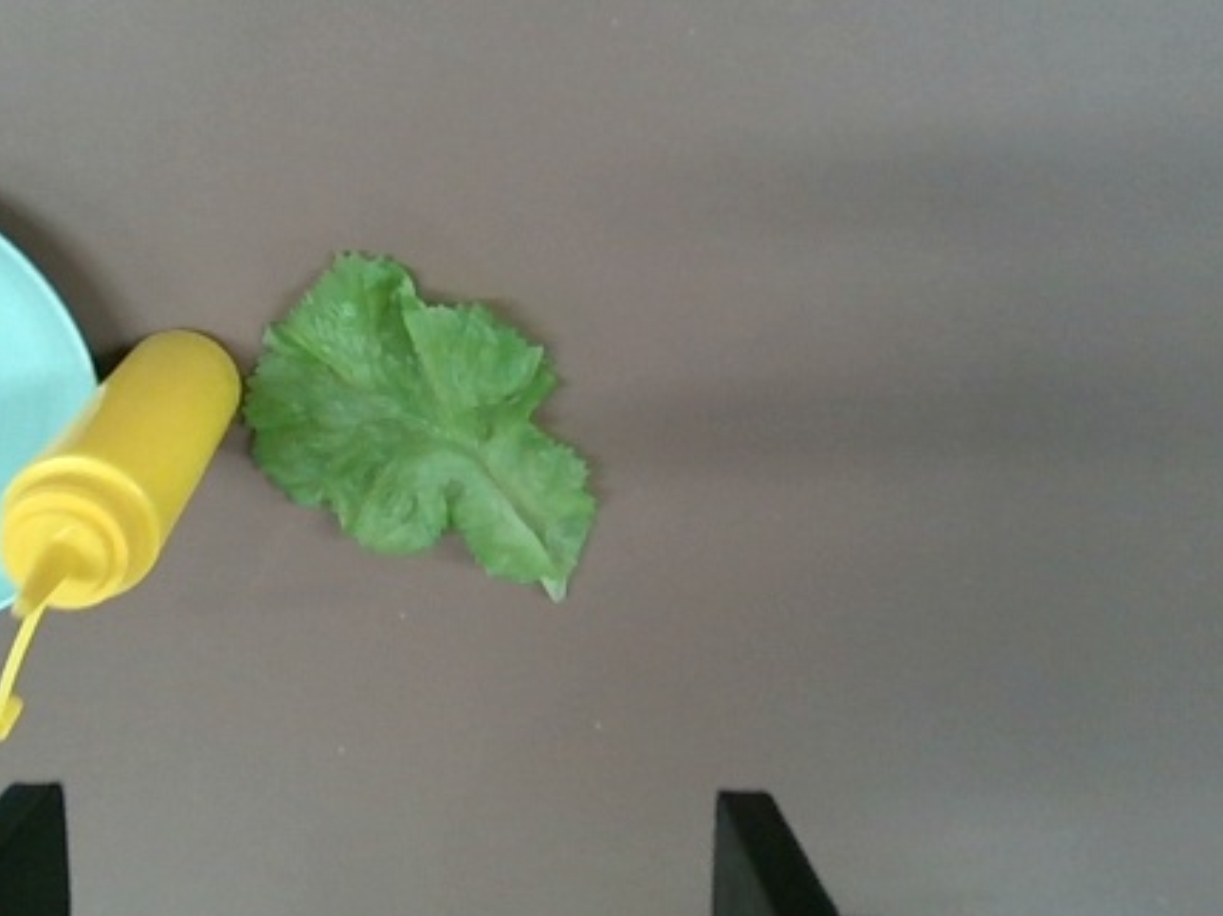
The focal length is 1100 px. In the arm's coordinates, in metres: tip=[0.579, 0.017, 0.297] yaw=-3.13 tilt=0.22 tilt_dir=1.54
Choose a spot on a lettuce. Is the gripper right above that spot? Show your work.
Lettuce: at (425, 425)
Where the gripper would land: (444, 335)
Gap right in the image ≈ -0.009 m
Gap up in the image ≈ -0.043 m
Image right, in the arm's axes = (cos(yaw), sin(yaw)) = (cos(-3.13), sin(-3.13)) = (-1.000, -0.012)
Image up, in the arm's axes = (-sin(yaw), cos(yaw)) = (0.012, -1.000)
Move = gap right · image right + gap up · image up = -0.009 · (-1.000, -0.012) + (-0.043) · (0.012, -1.000) = (0.008, 0.043) m
Target = tip + move = (0.579, 0.017) + (0.008, 0.043) = (0.587, 0.060) m
Length of the move = √(0.008² + 0.043²) = 0.044 m
Lined up (within 0.02 m)? 0.044 ≥ 0.02, so no
